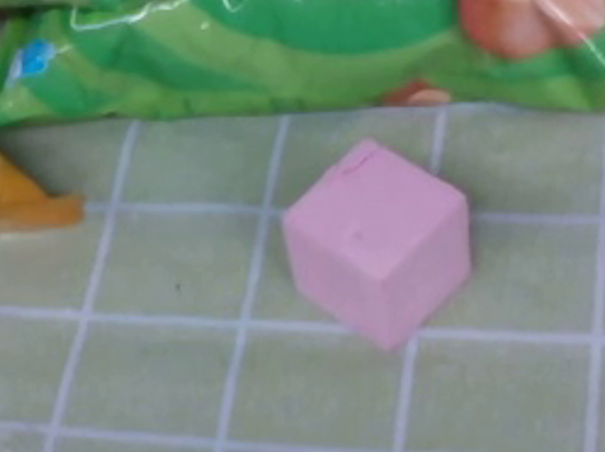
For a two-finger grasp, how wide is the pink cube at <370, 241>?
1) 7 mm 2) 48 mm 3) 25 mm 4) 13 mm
2
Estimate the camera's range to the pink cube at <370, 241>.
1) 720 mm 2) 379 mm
2
